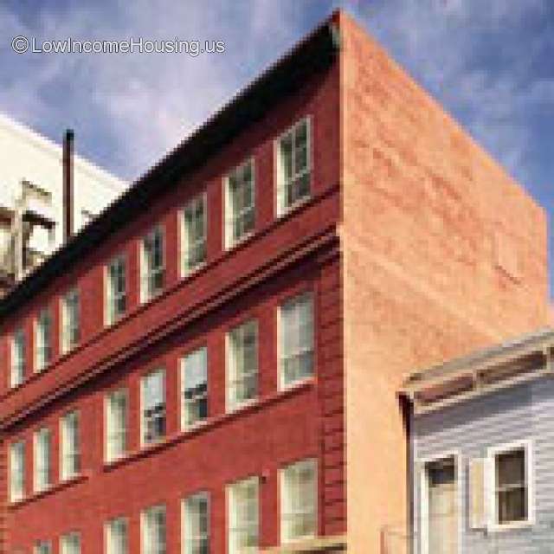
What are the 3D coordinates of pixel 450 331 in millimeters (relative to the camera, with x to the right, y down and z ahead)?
(4049, 1262, 28125)

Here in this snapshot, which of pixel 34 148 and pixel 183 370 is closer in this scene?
pixel 183 370

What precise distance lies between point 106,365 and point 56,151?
30.6 meters

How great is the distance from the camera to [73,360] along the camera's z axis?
34.7 metres

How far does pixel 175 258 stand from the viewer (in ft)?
100

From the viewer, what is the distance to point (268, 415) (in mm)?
26016

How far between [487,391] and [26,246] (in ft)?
112

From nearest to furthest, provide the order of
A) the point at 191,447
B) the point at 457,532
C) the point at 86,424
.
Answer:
the point at 457,532
the point at 191,447
the point at 86,424

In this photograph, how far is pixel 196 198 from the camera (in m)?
30.1

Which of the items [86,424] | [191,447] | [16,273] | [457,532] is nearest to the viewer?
[457,532]

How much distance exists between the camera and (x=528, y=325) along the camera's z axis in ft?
107

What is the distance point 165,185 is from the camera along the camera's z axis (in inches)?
1236

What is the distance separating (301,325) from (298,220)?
233 cm

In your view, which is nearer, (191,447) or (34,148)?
(191,447)

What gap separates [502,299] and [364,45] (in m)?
8.22

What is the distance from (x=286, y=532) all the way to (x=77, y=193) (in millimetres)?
39698

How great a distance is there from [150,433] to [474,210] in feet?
32.6

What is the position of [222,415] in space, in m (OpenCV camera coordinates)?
(-1.24, 3.15, 27.55)

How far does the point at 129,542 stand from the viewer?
30.2m

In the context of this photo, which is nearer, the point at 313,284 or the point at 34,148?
the point at 313,284

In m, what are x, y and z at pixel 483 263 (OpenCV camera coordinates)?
(5.21, -0.34, 30.45)

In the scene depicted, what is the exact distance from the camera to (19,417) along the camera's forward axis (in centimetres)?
3728

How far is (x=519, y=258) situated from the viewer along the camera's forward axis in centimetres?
3259
